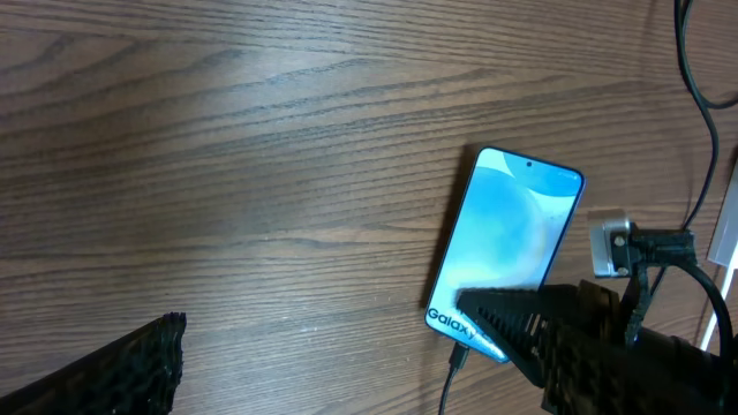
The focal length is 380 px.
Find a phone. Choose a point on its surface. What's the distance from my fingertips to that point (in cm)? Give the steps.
Where the fingertips would meet: pixel (366, 341), depth ≈ 9.5 cm
Phone: pixel (524, 190), depth ≈ 28.2 cm
Ahead = object depth - fingertip depth = 28.2 - 9.5 = 18.7 cm
Right of the fingertips ≈ 11.7 cm
Down from the fingertips ≈ -4.7 cm
Distance = √(ahead² + right² + down²) = √(18.7² + 11.7² + (-4.7)²) = 22.6 cm
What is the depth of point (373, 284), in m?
0.306
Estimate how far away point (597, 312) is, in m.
0.254
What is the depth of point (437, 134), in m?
0.288
